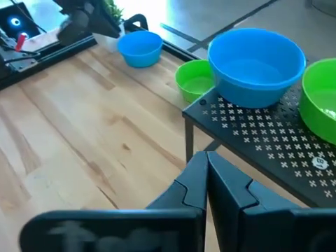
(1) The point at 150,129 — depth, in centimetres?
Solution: Seen from the camera, the point at 150,129 lies at a depth of 48 cm.
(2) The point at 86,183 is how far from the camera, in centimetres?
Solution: From where the picture was taken, the point at 86,183 is about 41 cm away.
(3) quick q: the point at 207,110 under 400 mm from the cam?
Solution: yes
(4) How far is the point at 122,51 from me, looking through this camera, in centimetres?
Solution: The camera sees the point at 122,51 at a depth of 62 cm.
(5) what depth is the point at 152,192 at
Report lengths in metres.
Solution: The depth of the point at 152,192 is 0.39 m.
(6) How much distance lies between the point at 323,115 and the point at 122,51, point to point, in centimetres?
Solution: The point at 323,115 and the point at 122,51 sit about 52 cm from each other.
